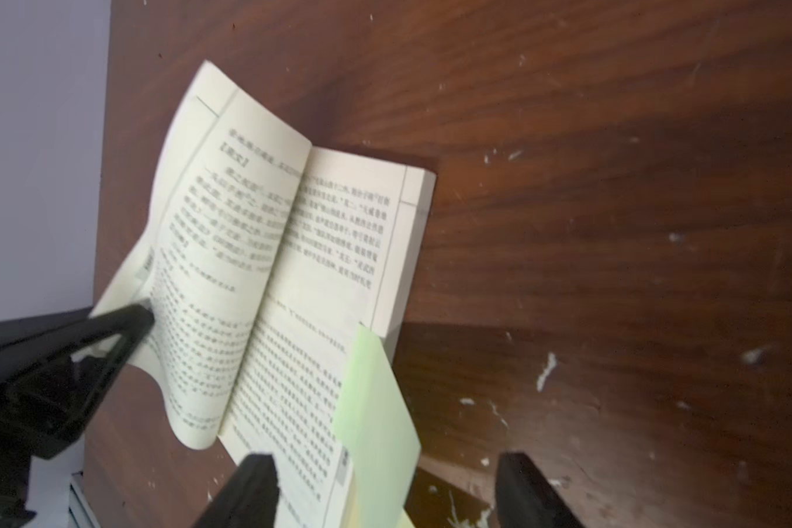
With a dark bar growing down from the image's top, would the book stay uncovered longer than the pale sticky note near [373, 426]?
no
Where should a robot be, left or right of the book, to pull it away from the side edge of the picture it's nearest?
right
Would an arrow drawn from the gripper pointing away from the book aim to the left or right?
right
